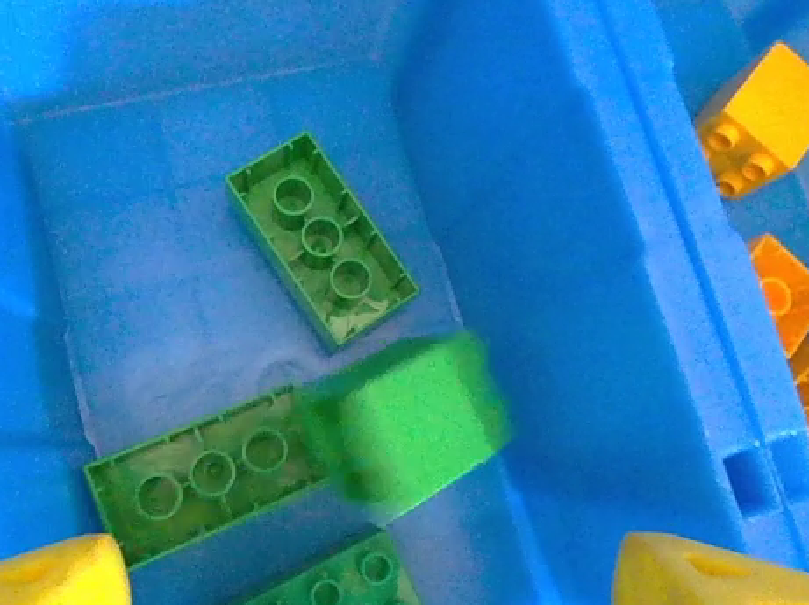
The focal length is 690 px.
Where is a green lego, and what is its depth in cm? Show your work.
Location: (332, 258)
Endpoints: (264, 157), (376, 322)
Size in the image = √((376 - 264)² + (322 - 157)²) = 199 px
Real size ≈ 6.3 cm
Depth = focal length × real size / size in the image = 690 × 6.3 / 199 = 21.8 cm
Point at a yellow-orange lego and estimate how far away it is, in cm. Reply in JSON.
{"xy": [769, 114], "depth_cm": 23.8}
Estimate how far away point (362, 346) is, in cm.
22.9
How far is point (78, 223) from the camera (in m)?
0.223
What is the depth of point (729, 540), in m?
0.128
